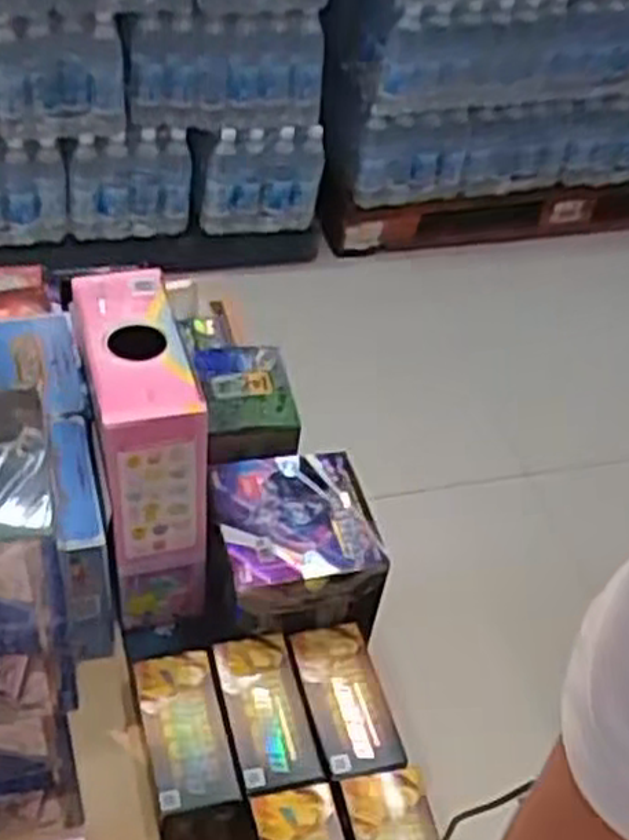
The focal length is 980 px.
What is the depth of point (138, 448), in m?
0.74
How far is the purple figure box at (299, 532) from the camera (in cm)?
78.2
